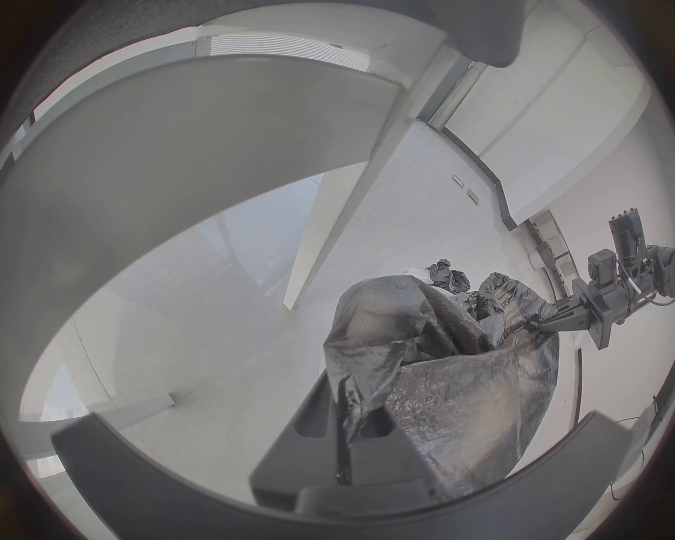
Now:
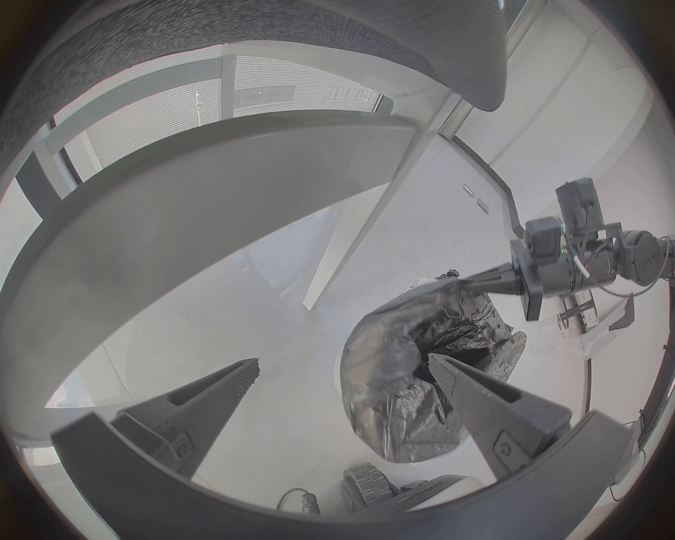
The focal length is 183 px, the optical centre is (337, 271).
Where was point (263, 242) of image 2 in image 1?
[245, 238]
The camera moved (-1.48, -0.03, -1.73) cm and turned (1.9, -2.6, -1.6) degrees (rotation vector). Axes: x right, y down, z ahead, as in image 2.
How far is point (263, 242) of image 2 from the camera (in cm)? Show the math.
Match in image 1: (245, 238)
Lens distortion: too large to triangulate
Depth: about 43.8 cm
